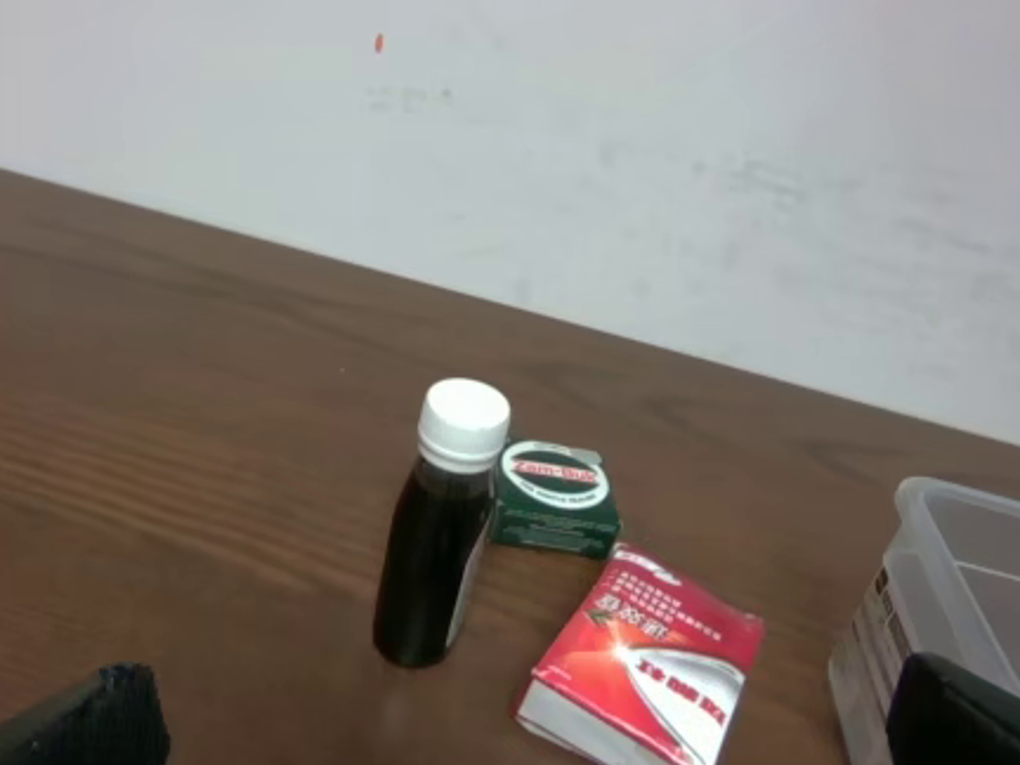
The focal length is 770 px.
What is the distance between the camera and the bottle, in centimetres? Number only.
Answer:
26.3
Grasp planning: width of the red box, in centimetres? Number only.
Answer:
6.6
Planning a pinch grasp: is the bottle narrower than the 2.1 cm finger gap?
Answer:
No.
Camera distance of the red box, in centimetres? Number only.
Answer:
26.9
